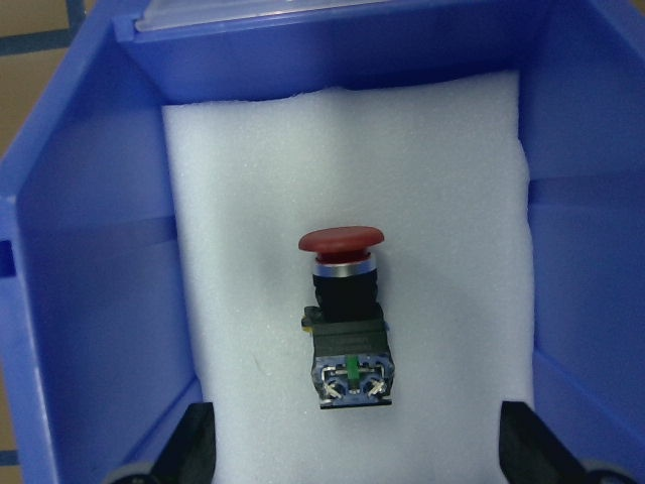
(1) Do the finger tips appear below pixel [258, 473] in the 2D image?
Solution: no
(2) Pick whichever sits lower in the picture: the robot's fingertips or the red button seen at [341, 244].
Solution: the robot's fingertips
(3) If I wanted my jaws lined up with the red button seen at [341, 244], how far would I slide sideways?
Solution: 0.006 meters left
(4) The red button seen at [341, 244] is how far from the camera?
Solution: 0.198 meters
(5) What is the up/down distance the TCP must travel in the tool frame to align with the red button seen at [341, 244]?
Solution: 0.053 meters up
